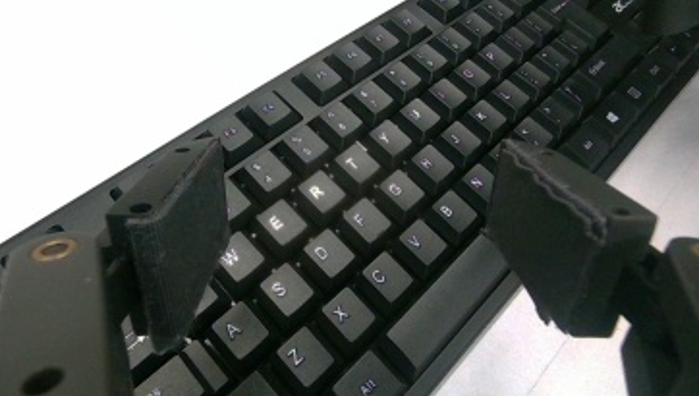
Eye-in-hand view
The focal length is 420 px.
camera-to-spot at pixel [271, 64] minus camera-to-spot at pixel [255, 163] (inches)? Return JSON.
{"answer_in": 2.1}

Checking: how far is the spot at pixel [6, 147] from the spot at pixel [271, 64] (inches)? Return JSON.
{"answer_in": 4.6}

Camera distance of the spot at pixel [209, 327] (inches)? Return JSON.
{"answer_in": 5.0}

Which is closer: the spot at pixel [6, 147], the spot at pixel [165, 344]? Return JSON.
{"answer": "spot at pixel [165, 344]"}

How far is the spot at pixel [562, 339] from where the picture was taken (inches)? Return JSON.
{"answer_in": 6.3}

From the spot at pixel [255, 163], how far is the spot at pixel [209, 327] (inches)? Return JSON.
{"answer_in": 2.3}

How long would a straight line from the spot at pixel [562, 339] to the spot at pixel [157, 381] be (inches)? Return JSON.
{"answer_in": 5.6}

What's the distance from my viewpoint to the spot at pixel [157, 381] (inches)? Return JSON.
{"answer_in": 4.5}

